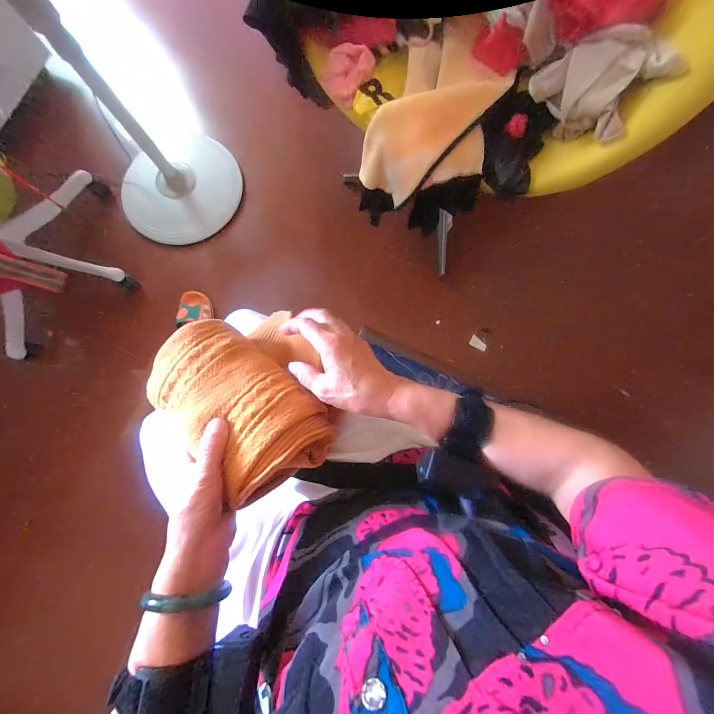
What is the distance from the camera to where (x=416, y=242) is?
0.777m

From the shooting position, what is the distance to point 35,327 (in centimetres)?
98.4

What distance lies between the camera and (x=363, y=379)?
30.7 cm

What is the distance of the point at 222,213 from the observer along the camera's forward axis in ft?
3.397

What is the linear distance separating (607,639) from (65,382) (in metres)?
1.412

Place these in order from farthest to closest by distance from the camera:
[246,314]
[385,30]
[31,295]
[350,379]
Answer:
1. [31,295]
2. [385,30]
3. [246,314]
4. [350,379]

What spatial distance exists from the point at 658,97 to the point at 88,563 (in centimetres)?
188.7

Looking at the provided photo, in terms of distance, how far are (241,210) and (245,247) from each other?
0.395 feet

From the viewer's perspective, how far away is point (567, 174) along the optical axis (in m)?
0.509

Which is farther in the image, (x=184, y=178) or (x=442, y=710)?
(x=184, y=178)

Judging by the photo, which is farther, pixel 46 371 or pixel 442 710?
pixel 46 371

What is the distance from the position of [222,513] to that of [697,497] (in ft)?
1.195

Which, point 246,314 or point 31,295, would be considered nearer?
point 246,314

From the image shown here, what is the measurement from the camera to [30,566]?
3.616 feet

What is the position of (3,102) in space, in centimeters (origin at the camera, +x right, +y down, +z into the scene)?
(-119.5, -86.1, 110.2)

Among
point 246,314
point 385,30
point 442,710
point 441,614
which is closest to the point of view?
point 442,710

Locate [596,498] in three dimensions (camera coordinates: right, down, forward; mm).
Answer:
(170, 100, 232)

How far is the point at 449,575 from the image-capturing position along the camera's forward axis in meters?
0.204

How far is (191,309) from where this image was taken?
0.988 meters

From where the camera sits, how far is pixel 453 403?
30.7 centimetres

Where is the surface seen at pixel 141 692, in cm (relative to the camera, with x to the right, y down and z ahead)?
(-15.4, 24.0, 23.3)

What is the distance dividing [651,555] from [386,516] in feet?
0.656

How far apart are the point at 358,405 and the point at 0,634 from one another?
5.291ft
